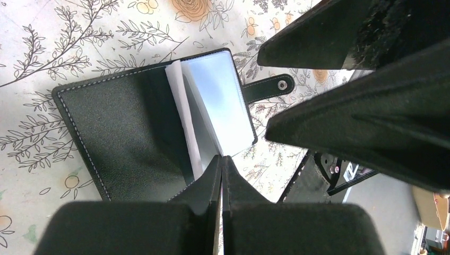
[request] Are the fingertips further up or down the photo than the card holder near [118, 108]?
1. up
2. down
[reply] 2. down
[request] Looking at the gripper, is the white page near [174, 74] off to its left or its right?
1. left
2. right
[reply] 1. left
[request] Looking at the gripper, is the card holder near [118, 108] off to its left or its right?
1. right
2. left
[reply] 2. left
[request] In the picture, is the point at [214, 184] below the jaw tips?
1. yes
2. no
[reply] 1. yes
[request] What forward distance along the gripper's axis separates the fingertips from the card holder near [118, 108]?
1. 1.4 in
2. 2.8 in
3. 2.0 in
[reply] 1. 1.4 in
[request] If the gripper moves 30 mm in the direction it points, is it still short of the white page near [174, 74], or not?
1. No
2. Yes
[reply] 2. Yes
